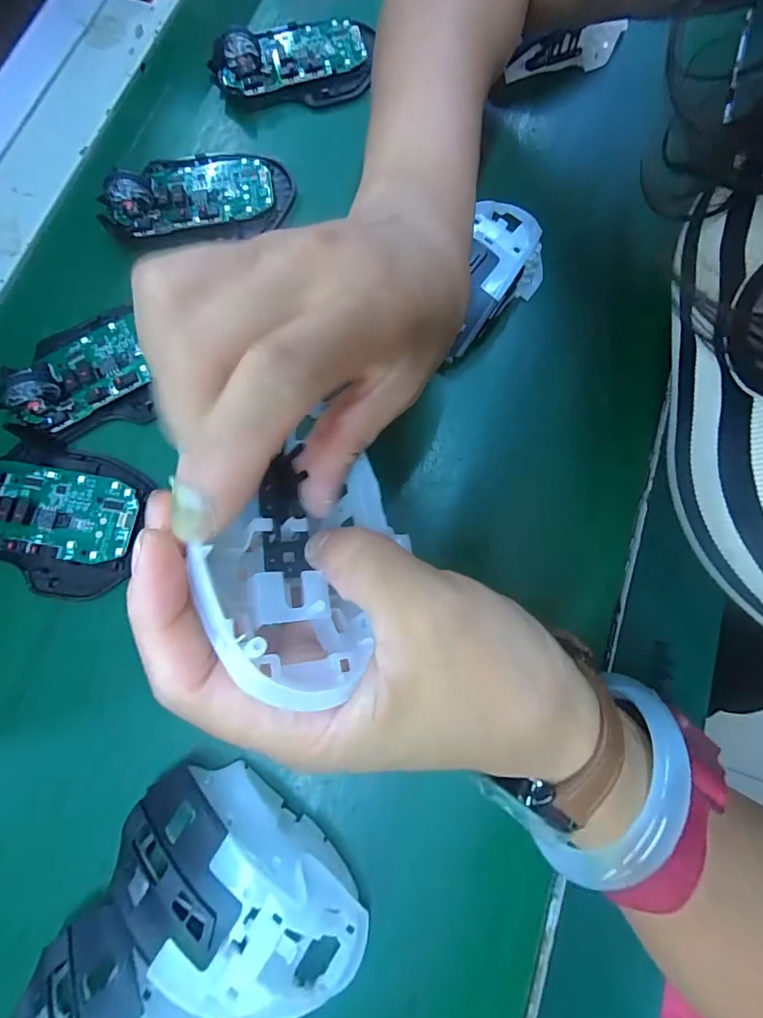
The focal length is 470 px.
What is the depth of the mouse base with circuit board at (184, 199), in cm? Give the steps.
Endpoints: (100, 204), (295, 189)
Actual size ≈ 12.4 cm
Size in the image = √((295 - 100)² + (204 - 189)²) = 196 px
Distance = focal length · actual size / size in the image = 470 · 12.4 / 196 = 29.7 cm
